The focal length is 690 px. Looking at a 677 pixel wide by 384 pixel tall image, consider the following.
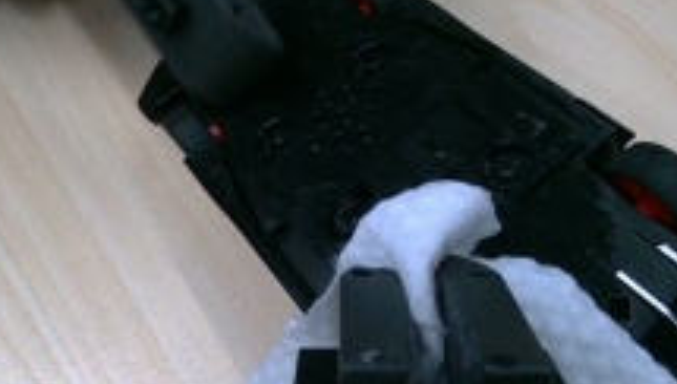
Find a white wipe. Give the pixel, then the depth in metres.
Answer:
(420, 218), 0.100 metres

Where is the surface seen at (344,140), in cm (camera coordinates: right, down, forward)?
(0.1, -1.1, 14.8)

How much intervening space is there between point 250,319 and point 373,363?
8.8cm

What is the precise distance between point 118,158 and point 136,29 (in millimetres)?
57

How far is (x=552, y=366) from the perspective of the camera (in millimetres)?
70

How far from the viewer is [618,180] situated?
0.360 ft

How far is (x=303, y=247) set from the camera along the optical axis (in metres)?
0.139

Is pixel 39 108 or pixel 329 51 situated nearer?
pixel 329 51

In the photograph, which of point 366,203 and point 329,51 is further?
point 329,51

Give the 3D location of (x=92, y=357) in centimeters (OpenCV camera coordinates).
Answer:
(-5.6, 3.8, 15.3)

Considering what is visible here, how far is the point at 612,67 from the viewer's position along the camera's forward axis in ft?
0.641

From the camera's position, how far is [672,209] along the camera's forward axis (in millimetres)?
102

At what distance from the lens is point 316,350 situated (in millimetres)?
87

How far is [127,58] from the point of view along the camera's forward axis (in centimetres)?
22.1

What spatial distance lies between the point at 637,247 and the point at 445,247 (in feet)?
0.094

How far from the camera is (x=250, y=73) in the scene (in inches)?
5.85

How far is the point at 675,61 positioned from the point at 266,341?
0.138 m
